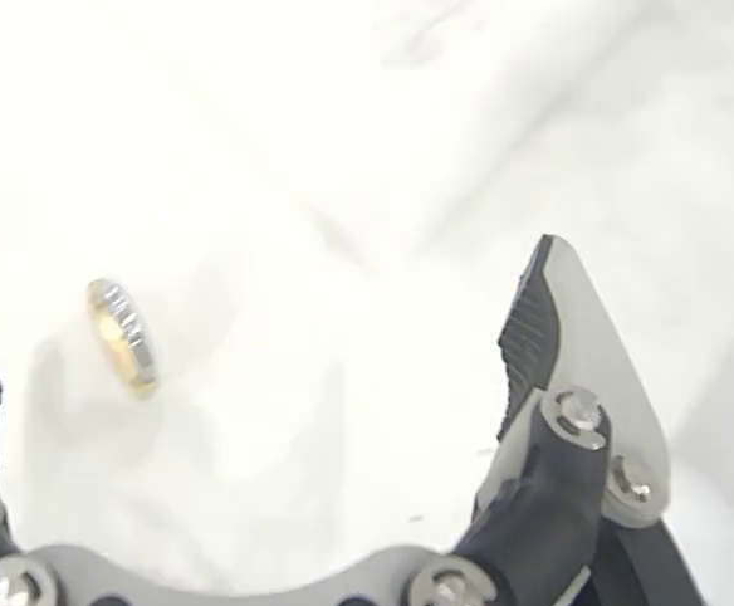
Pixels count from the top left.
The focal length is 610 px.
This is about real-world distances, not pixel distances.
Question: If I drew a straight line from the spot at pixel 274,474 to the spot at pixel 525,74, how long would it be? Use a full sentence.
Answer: The distance separating the spot at pixel 274,474 and the spot at pixel 525,74 is roughly 25.1 centimetres.

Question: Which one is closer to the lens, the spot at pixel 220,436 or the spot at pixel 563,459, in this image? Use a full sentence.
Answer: Depth-wise, of the spot at pixel 220,436 and the spot at pixel 563,459, the nearer is the spot at pixel 563,459.

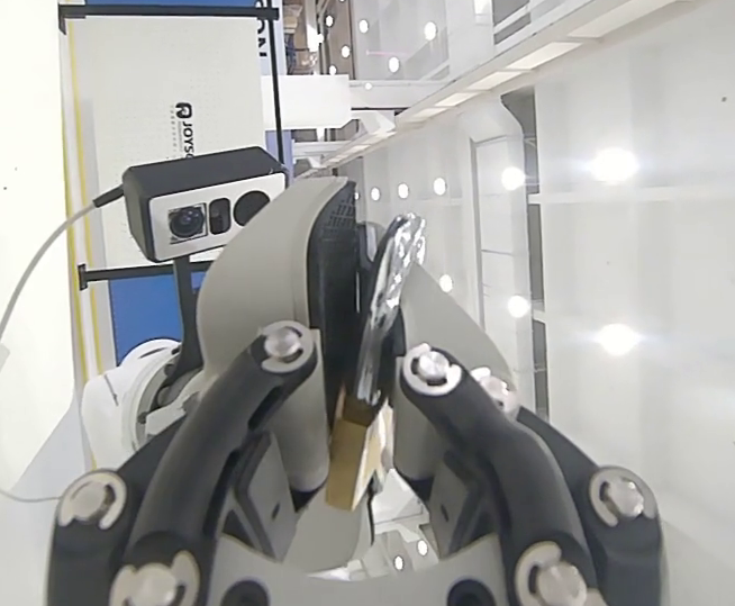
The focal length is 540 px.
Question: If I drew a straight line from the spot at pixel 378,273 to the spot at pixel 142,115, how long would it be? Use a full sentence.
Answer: The distance separating the spot at pixel 378,273 and the spot at pixel 142,115 is roughly 307.8 centimetres.

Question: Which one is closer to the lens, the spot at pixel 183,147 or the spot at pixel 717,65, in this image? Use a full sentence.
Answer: Depth-wise, of the spot at pixel 183,147 and the spot at pixel 717,65, the nearer is the spot at pixel 183,147.

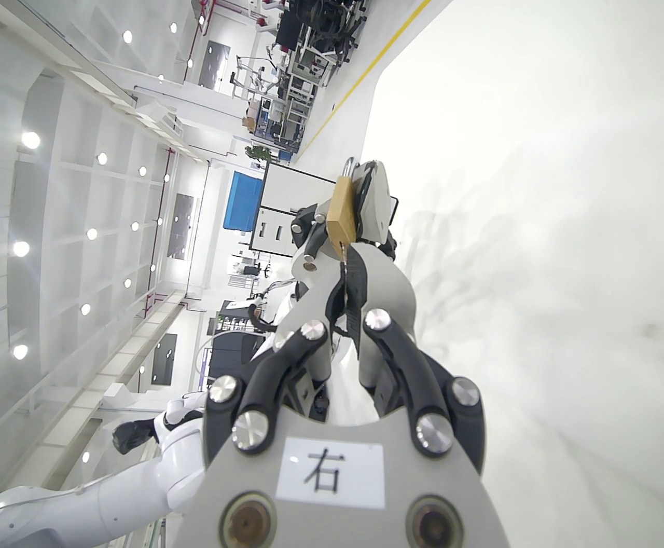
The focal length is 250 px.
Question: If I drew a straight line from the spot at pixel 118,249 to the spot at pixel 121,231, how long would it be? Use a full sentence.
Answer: The distance separating the spot at pixel 118,249 and the spot at pixel 121,231 is roughly 33.2 centimetres.

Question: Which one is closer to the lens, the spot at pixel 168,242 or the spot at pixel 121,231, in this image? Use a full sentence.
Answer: Depth-wise, of the spot at pixel 168,242 and the spot at pixel 121,231, the nearer is the spot at pixel 121,231.

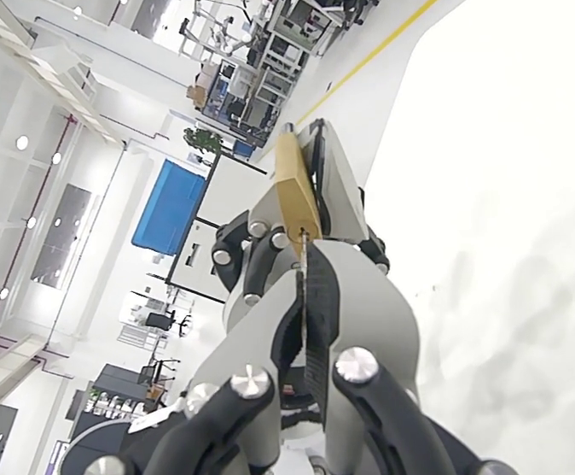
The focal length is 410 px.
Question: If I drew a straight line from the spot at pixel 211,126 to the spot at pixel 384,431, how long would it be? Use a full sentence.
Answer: The distance separating the spot at pixel 211,126 and the spot at pixel 384,431 is roughly 514.1 centimetres.

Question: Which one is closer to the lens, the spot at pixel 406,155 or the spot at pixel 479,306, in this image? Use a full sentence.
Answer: Depth-wise, of the spot at pixel 406,155 and the spot at pixel 479,306, the nearer is the spot at pixel 479,306.

